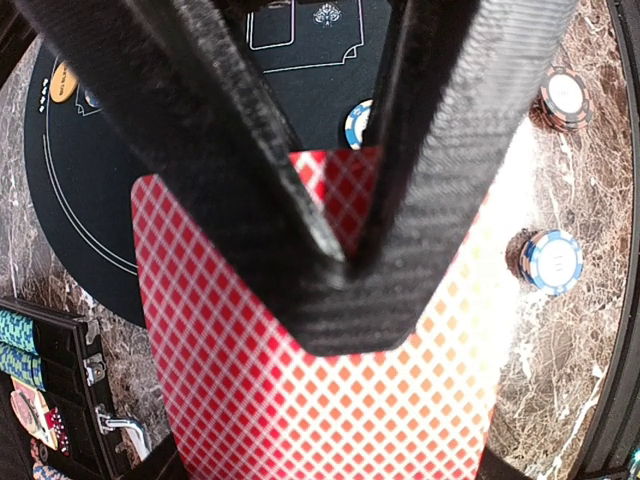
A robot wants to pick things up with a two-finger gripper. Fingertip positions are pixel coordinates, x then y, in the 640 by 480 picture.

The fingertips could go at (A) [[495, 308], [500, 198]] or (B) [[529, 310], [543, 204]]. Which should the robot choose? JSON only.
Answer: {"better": "B", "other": "misses"}

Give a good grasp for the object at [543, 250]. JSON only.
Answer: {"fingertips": [[531, 303], [556, 214]]}

